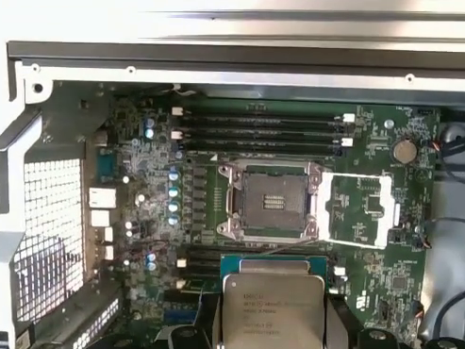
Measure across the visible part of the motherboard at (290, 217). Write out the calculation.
True span ≈ 28.3 cm
Edges: (121, 216), (427, 219)
Apparent span = √((427 − 121)² + (219 − 216)²) = 306 px
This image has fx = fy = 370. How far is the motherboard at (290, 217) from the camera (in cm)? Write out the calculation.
Distance = focal length × true span / apparent span = 370 × 28.3 / 306 = 34.2 cm
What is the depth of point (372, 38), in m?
0.18
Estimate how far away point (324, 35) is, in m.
0.18
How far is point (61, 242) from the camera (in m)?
0.28
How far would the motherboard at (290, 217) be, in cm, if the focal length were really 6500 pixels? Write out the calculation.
Distance = focal length × true span / apparent span = 6500 × 28.3 / 306 = 601.1 cm
